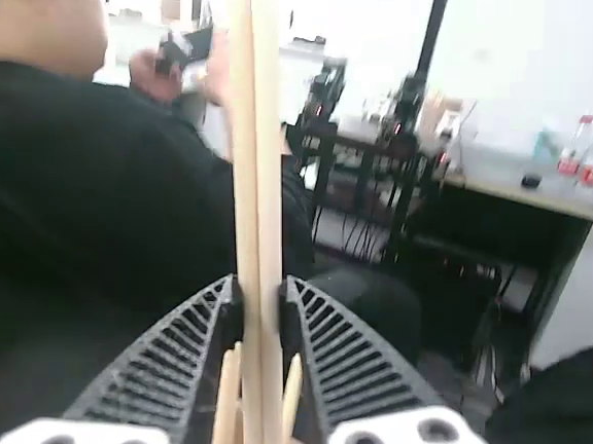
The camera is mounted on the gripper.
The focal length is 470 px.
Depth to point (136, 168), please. 1.3 feet
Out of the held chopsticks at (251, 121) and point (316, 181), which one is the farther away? point (316, 181)
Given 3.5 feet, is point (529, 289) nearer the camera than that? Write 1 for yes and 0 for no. 0
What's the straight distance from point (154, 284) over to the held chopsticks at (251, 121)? 1.1 feet
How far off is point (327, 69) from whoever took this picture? 4.0 feet
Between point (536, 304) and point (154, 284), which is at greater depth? point (536, 304)
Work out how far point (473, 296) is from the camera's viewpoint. 4.6 feet
